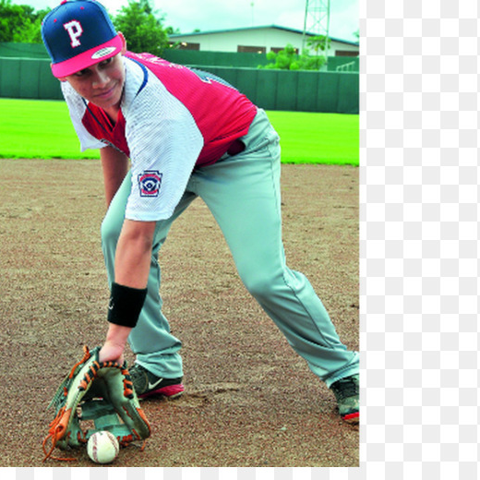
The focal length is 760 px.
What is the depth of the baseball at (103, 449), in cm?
243.2
